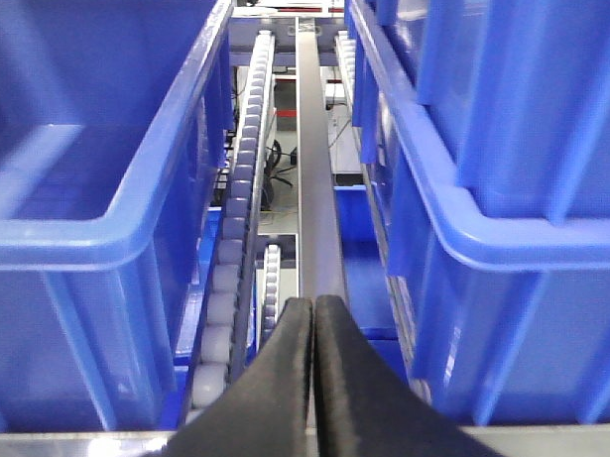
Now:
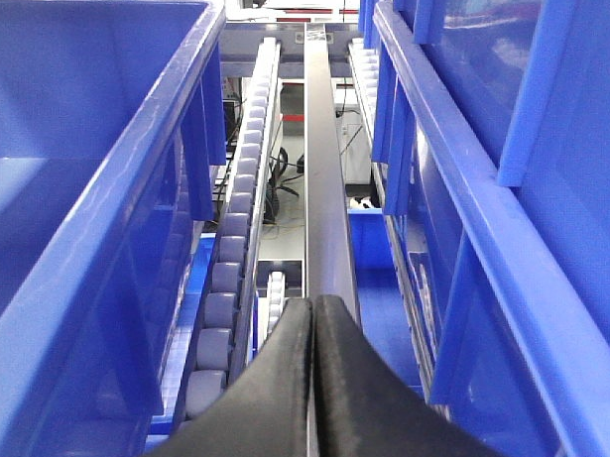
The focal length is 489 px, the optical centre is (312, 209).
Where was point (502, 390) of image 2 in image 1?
[422, 236]
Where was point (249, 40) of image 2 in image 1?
[247, 32]
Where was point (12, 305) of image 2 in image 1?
[136, 158]
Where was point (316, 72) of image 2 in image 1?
[307, 60]
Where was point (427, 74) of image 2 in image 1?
[384, 46]
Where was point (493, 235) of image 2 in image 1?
[409, 129]
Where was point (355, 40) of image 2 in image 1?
[341, 32]
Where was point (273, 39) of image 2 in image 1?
[268, 31]
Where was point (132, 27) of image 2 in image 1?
[158, 16]
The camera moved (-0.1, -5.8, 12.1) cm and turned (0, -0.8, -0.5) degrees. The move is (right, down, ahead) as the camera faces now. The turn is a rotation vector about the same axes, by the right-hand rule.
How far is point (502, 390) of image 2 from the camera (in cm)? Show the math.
In image 1: (422, 236)
Lens distortion: small
Corrected for the turn = (422, 236) rotated by (0, 0.8, 0.5) degrees = (429, 237)
Parallax in y = 237 − 390 = -153 px
Pixels from centre = 237 − 209 = 28 px
Depth = (focal length × move down − pixels from centre × move ahead) ÷ parallax = (489 × (-5.8) − 28 × 12.1) ÷ (-153) = (-2836.2 − 338.8) ÷ (-153) = -3175 ÷ (-153) = 20.8 cm
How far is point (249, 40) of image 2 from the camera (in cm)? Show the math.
In image 1: (247, 32)
Lens distortion: small
Corrected for the turn = (247, 32) rotated by (0, 0.8, 0.5) degrees = (255, 32)
Parallax in y = 32 − 40 = -8 px, too small to triangulate
Depth by eye ≈ 98.4 cm
